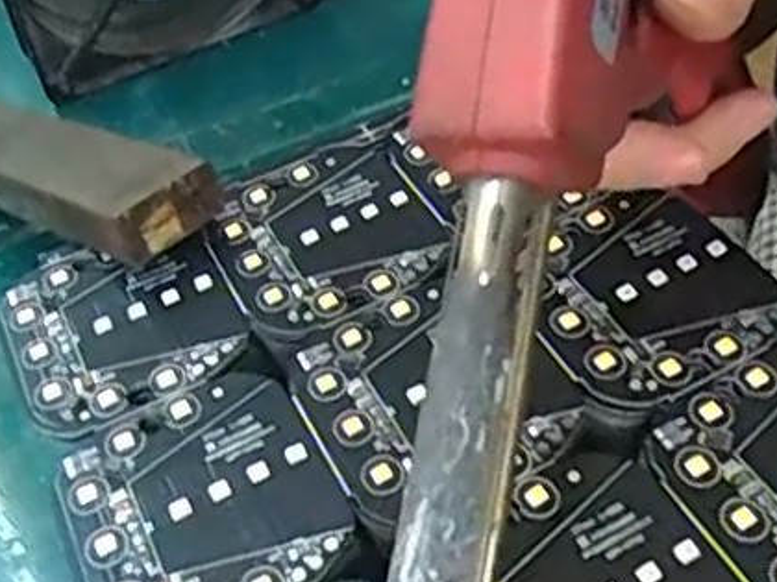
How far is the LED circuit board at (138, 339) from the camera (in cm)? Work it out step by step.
Opposite edges: (13, 374), (222, 275)
Real size ≈ 5.5 cm
Size in pixels = √((222 − 13)² + (374 − 275)²) = 231 px
Focal length ≈ 1040 px
Depth = focal length × real size ÷ size in pixels = 1040 × 5.5 ÷ 231 = 24.8 cm
